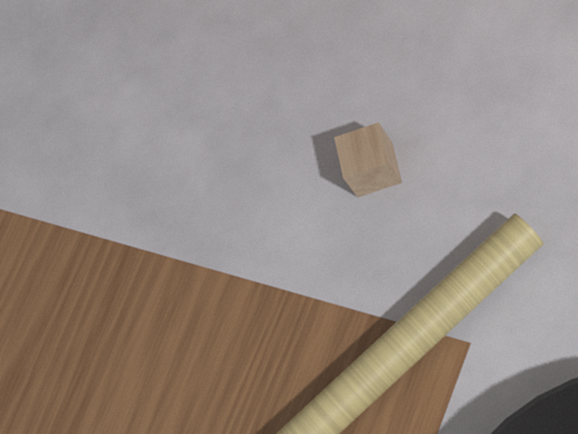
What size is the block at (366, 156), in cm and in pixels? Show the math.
Actual size ~ 4.0 cm
Edge pixels: (357, 129), (377, 190)
Size in the image = sqrt((377 - 357)**2 + (190 - 129)**2) = 64 px
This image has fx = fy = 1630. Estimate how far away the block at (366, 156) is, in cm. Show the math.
Depth = focal length * actual size / size in the image = 1630 * 4.0 / 64 = 101.9 cm
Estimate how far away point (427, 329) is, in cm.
94.0
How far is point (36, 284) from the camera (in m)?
1.07
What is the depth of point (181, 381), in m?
1.01
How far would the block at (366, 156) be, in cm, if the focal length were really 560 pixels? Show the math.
Depth = focal length * actual size / size in the image = 560 * 4.0 / 64 = 35.0 cm
